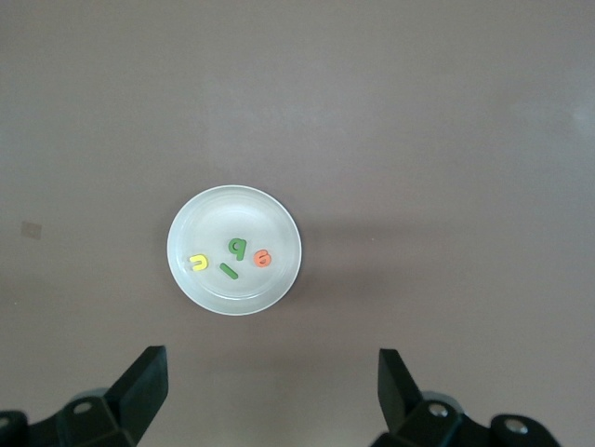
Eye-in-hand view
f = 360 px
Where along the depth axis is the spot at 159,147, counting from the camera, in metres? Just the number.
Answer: 0.533
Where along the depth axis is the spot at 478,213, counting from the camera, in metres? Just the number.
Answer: 0.552
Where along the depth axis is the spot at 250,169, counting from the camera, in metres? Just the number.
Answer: 0.539
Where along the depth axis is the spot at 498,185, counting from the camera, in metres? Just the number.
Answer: 0.546
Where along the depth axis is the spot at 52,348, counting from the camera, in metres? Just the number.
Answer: 0.582
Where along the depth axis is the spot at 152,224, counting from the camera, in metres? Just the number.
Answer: 0.551
